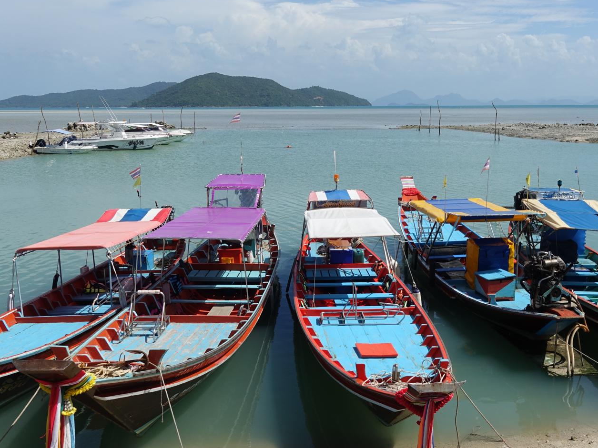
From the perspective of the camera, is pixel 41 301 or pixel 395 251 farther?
pixel 395 251

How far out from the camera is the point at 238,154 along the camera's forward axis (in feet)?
196

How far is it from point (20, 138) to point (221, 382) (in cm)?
6762

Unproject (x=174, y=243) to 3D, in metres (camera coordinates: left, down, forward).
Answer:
(4.47, 0.75, 19.71)

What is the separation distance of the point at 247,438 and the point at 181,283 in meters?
6.15

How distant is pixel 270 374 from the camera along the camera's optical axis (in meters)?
12.7

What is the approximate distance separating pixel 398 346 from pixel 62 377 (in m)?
6.22

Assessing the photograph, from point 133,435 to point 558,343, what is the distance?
9644mm

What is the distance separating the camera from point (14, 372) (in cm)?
1019

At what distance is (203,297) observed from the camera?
14.6 metres

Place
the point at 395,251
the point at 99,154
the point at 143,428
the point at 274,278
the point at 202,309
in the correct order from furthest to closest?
the point at 99,154 > the point at 395,251 > the point at 274,278 > the point at 202,309 > the point at 143,428

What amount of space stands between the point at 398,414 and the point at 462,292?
6.49 meters

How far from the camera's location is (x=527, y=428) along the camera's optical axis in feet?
32.9

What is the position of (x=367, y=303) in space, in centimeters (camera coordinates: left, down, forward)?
(-173, 203, 1346)

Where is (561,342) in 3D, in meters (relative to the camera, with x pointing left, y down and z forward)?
(-6.30, 2.85, 12.42)

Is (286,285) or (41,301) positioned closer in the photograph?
(41,301)

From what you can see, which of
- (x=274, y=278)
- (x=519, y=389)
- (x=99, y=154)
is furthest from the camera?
(x=99, y=154)

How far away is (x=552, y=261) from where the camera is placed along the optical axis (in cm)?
1197

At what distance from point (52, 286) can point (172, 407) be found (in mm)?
8228

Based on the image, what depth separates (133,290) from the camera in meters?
13.4

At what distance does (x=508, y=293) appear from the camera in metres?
13.4

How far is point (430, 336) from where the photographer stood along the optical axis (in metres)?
10.9

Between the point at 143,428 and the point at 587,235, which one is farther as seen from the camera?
the point at 587,235
